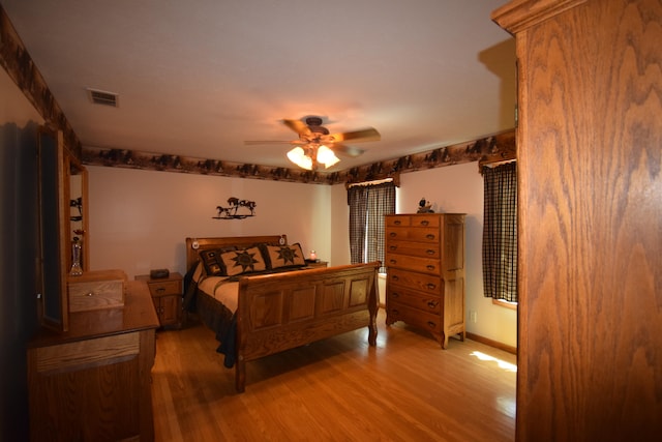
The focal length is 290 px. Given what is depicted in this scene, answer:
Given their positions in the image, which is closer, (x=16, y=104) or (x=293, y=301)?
(x=16, y=104)

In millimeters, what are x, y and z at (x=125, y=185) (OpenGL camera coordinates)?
(-2722, 466, -3891)

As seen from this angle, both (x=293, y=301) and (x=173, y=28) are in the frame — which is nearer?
(x=173, y=28)

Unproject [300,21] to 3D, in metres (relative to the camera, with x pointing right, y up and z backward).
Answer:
(-0.14, 0.91, -1.34)

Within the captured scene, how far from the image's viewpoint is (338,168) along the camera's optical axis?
5258 mm

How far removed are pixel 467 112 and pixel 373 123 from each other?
0.81m

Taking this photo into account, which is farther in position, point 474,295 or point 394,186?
point 394,186

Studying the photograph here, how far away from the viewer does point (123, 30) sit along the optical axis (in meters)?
1.42

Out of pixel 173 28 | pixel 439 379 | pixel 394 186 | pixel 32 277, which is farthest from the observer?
pixel 394 186

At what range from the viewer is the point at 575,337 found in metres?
0.60

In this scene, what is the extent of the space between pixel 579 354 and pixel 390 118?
2379mm

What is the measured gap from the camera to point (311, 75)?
1839 millimetres

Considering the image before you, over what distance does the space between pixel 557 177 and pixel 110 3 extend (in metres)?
1.75

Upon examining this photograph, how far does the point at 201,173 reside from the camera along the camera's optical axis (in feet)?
14.5

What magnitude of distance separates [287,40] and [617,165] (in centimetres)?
145

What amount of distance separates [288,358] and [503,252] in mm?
2607

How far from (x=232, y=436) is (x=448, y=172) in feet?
11.6

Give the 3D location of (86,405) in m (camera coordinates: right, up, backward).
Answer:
(-1.25, -0.94, -1.50)

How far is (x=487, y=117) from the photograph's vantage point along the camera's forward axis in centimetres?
264

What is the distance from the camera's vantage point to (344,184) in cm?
545

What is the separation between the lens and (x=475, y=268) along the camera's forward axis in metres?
3.62

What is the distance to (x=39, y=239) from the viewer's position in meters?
1.59

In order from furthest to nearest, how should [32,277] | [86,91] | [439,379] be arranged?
[439,379], [86,91], [32,277]
